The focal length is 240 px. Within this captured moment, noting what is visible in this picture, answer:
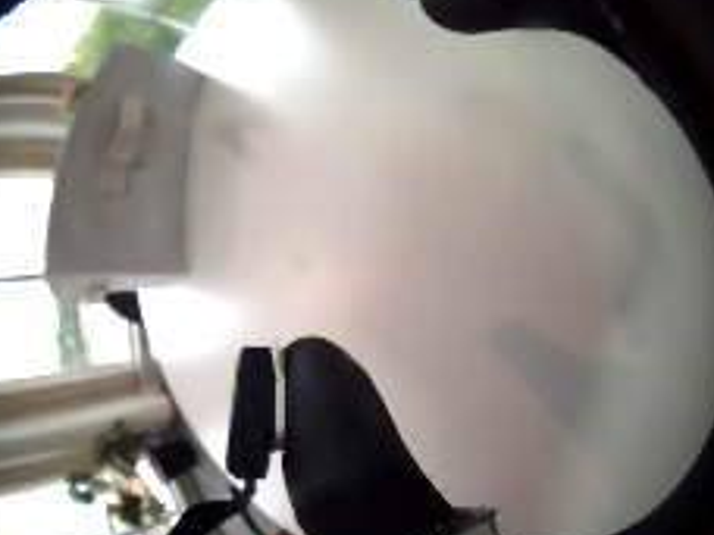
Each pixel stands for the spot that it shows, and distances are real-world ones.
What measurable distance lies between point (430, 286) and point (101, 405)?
250.2cm

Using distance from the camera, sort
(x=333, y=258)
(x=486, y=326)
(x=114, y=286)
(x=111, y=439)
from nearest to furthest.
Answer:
(x=486, y=326)
(x=333, y=258)
(x=114, y=286)
(x=111, y=439)

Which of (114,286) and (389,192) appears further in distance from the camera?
(114,286)

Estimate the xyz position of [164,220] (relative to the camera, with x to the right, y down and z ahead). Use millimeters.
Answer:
(-191, -54, 194)

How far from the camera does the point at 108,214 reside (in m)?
0.14

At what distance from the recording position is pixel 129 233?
0.523 ft

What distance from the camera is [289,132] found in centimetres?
15.8

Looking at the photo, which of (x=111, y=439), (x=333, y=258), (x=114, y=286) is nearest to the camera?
(x=333, y=258)

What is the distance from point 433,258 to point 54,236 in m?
0.28

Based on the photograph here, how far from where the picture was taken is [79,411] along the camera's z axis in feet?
2.69

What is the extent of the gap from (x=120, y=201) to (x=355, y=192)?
0.710 ft

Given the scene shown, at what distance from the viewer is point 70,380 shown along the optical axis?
88.3cm

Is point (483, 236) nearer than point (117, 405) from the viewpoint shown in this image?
Yes

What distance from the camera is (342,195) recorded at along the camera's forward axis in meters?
0.14

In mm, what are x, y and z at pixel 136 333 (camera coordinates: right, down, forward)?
(-1923, 587, 1503)

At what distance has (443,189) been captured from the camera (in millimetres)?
116

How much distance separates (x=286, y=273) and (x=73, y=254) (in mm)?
190

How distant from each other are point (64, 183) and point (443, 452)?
34.1 cm

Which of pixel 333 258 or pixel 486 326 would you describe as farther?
pixel 333 258

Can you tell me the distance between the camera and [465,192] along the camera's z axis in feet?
0.37

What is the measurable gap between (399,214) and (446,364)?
0.242 ft

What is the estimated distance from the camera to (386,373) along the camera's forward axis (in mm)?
120

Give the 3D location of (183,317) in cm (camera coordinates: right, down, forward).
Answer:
(-18.5, 5.4, 21.4)
